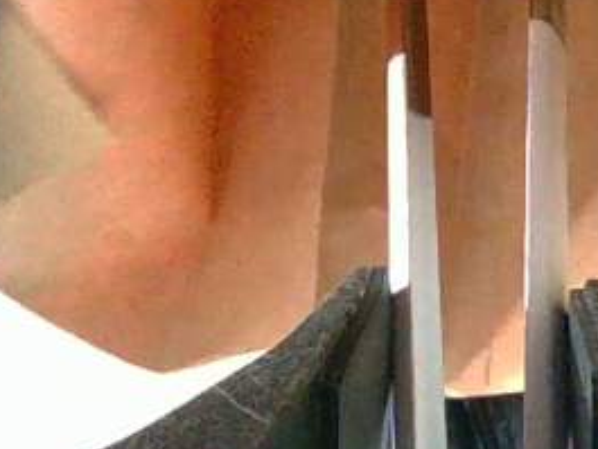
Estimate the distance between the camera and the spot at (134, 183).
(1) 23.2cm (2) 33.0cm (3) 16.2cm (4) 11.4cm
1
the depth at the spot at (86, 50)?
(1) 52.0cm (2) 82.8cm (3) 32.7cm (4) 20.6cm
4
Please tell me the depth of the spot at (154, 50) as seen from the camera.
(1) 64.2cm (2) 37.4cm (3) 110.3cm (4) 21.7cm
4
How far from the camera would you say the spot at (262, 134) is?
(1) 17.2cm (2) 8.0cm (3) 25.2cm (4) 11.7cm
3
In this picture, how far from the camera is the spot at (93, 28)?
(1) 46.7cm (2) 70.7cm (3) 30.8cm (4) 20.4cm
4
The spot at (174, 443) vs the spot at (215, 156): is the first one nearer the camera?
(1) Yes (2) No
1
